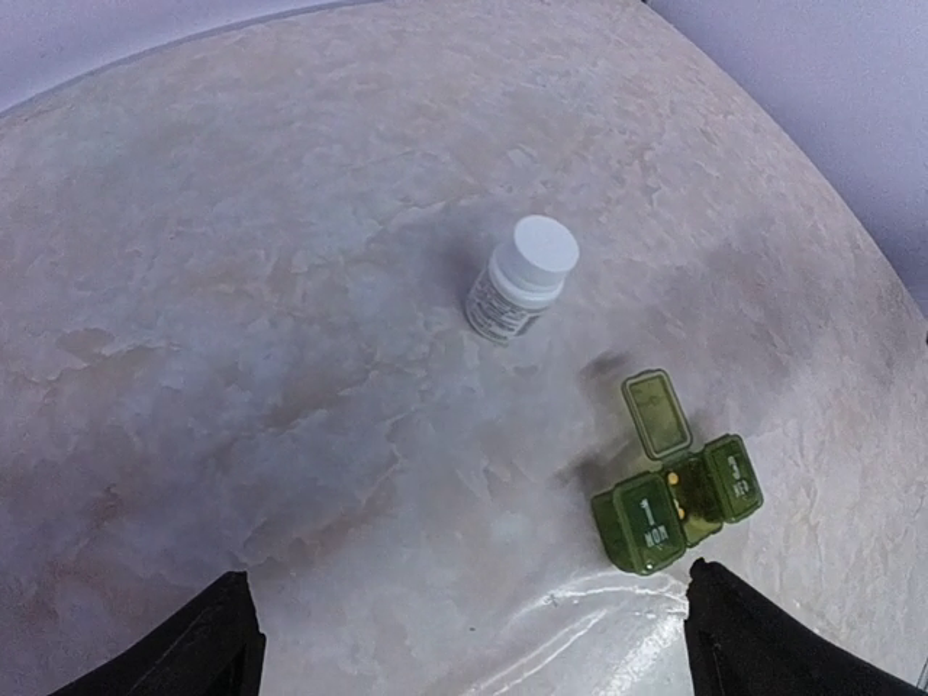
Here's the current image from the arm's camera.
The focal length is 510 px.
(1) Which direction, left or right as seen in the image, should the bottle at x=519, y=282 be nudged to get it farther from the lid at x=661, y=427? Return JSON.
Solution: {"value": "left"}
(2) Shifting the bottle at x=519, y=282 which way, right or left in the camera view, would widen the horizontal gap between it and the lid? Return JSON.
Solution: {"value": "left"}
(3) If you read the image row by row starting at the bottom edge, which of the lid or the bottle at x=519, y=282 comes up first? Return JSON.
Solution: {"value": "the lid"}
